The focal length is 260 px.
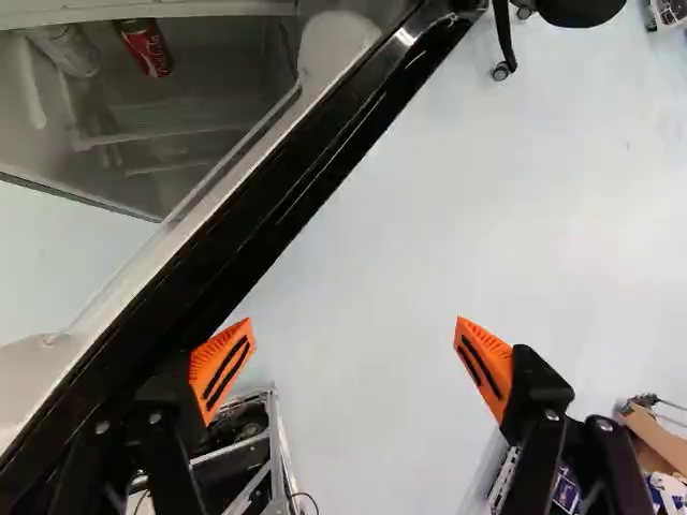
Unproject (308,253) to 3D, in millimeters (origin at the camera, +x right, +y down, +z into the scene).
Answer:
(-164, -51, 933)

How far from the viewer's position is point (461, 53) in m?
1.114

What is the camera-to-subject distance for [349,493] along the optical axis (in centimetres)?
103.7

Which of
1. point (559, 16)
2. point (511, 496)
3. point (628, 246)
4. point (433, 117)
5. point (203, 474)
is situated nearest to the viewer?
point (511, 496)

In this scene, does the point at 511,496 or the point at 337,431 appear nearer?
the point at 511,496

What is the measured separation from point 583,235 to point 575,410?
1.041 m

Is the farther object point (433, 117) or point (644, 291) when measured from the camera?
point (644, 291)

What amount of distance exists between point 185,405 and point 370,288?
92.1 cm

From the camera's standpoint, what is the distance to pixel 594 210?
1.453 meters

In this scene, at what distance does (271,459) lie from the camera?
0.545 meters

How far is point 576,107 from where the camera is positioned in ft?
4.499

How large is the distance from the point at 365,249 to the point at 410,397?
0.674 m

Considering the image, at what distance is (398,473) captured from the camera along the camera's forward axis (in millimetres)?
1111

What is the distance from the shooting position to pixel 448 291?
1.144 metres

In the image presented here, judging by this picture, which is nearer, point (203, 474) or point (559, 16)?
point (203, 474)

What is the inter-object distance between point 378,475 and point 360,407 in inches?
13.08

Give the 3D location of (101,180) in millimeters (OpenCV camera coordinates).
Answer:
(-468, -162, 466)

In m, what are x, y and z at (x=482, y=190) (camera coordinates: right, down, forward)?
(0.593, -0.357, 1.180)

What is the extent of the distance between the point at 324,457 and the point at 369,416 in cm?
22.8

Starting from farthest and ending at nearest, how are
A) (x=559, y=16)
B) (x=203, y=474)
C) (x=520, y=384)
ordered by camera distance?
(x=559, y=16)
(x=203, y=474)
(x=520, y=384)

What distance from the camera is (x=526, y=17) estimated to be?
1.205 m

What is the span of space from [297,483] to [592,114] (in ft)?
7.717

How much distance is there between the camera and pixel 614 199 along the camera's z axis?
4.973 ft
